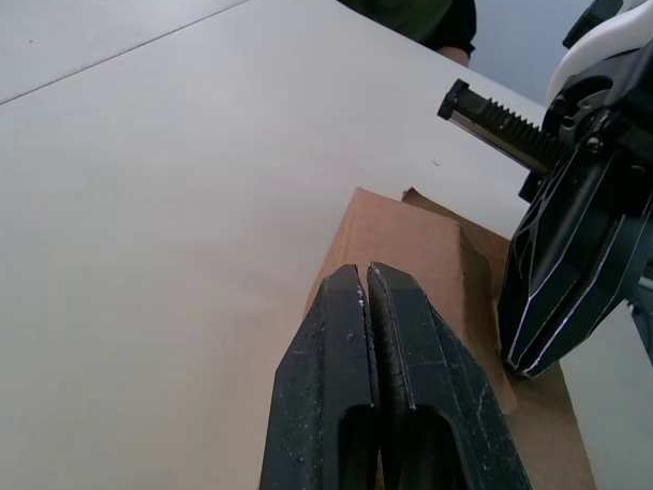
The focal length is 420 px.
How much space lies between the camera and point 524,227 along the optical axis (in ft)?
0.394

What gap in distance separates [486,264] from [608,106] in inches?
2.23

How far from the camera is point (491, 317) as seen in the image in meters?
0.120

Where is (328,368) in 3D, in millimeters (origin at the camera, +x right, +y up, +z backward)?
(0, -18, -62)

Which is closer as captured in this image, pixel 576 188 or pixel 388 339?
pixel 388 339

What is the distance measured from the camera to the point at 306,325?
0.075 meters

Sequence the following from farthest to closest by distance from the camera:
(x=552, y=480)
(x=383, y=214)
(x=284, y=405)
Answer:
(x=383, y=214) > (x=552, y=480) > (x=284, y=405)

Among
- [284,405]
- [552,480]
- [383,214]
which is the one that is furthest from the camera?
[383,214]

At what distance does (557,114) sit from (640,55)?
35 mm

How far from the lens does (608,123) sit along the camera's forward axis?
11.0 centimetres

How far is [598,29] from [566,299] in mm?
105

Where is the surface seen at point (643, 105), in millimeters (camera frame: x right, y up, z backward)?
(82, 36, -108)

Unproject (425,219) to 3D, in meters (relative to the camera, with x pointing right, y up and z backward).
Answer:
(0.034, 0.009, -0.145)

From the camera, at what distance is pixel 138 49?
31.9 cm

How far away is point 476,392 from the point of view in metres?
0.062

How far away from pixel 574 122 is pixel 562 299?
0.225 ft

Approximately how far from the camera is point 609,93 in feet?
0.378

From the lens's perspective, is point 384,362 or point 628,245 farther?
point 628,245

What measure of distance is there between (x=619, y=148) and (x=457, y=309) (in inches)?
2.37

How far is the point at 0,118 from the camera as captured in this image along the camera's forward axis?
229 millimetres

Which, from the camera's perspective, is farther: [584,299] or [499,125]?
[499,125]

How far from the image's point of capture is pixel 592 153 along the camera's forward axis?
0.113 meters

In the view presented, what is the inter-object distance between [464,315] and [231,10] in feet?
1.428
